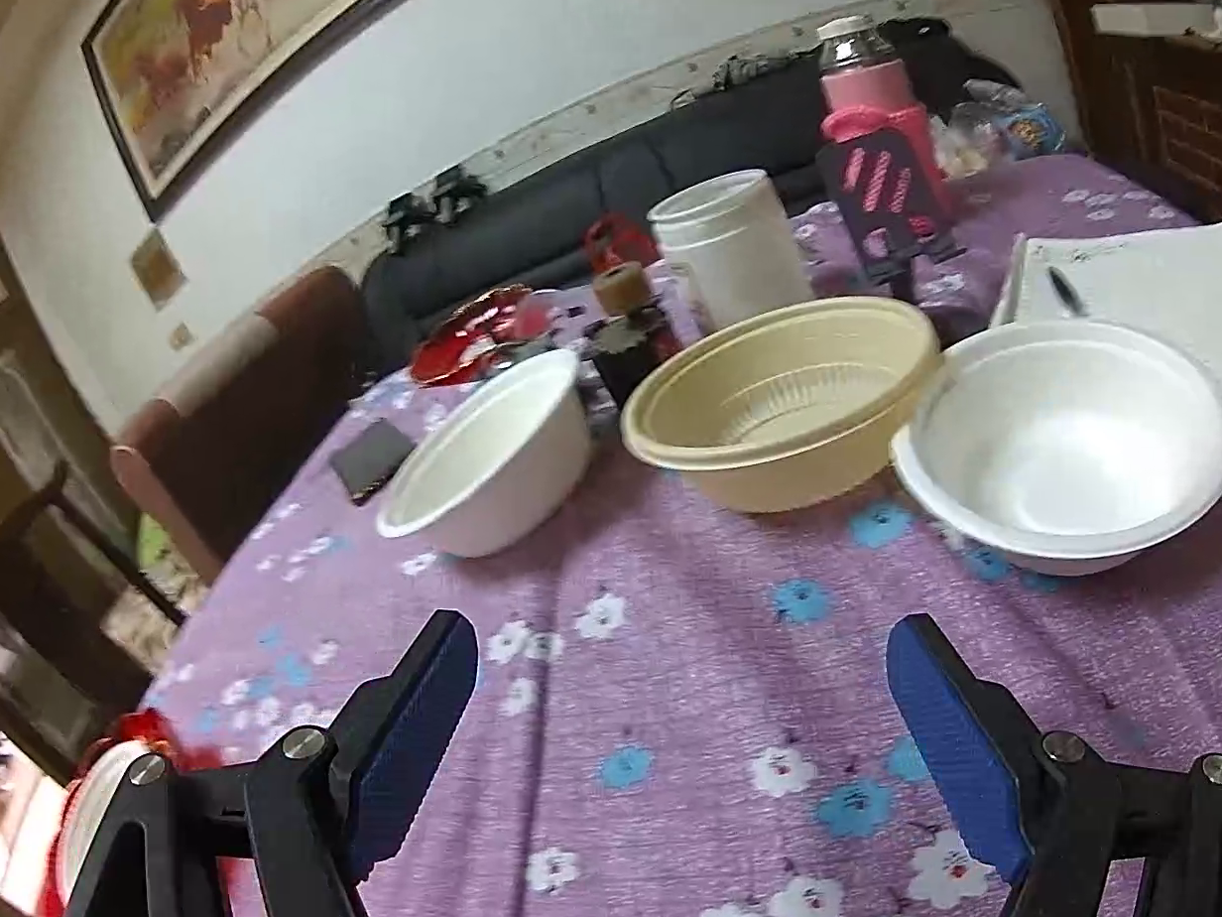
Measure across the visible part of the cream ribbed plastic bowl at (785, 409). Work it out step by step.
True size ≈ 12.7 cm
Edge pixels: (640, 458), (938, 359)
Size in the image = sqrt((938 - 640)^2 + (458 - 359)^2) = 314 px
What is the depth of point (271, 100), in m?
1.388
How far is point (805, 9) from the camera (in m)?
1.245
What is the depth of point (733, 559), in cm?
25.9
